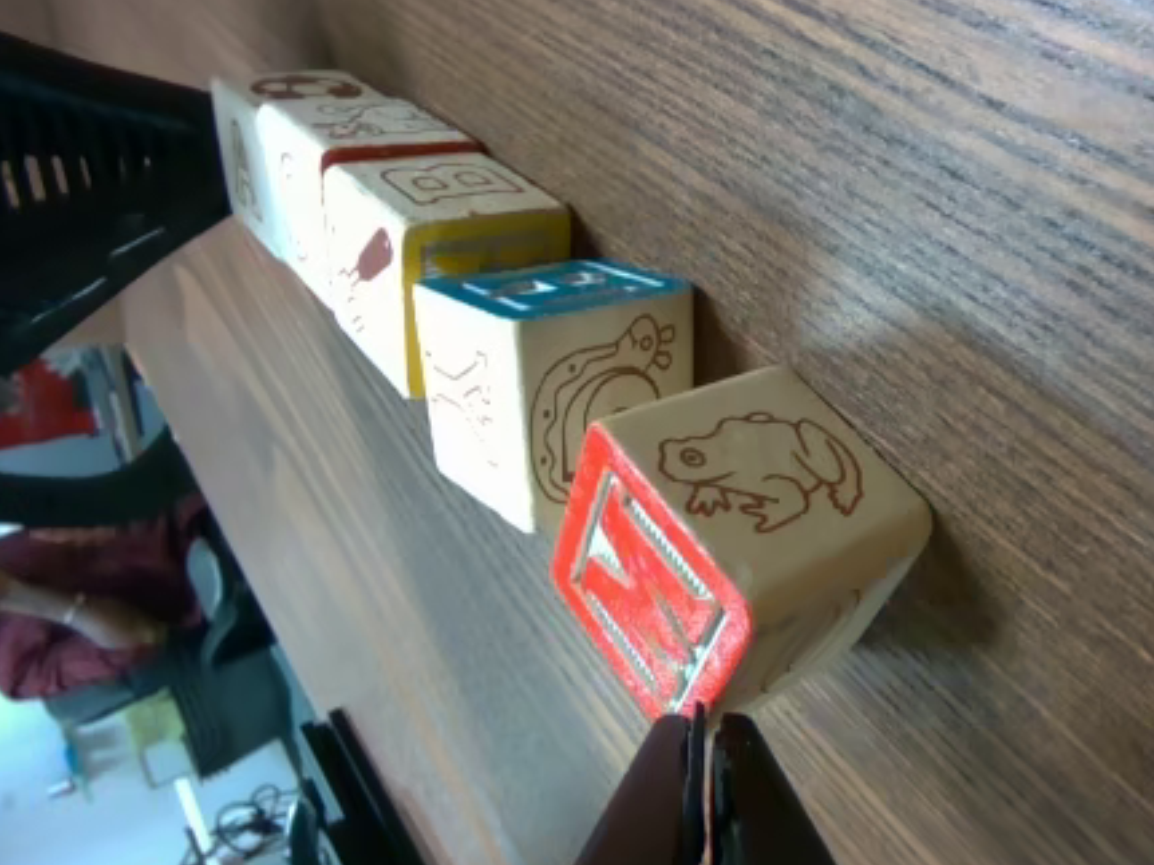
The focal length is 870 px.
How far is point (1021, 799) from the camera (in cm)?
10.5
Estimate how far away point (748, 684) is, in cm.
9.7
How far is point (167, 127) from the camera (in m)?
0.19
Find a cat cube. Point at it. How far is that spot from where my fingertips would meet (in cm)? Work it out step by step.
Where the fingertips would meet: at (705, 755), depth ~ 9.5 cm
Cat cube: at (437, 215), depth ~ 13.1 cm
Ahead = object depth - fingertip depth = 13.1 - 9.5 = 3.6 cm
Right of the fingertips ~ -4.0 cm
Down from the fingertips ~ -6.8 cm
Straight-line distance = sqrt(ahead**2 + right**2 + down**2) = sqrt(3.6**2 + (-4.0)**2 + (-6.8)**2) = 8.7 cm
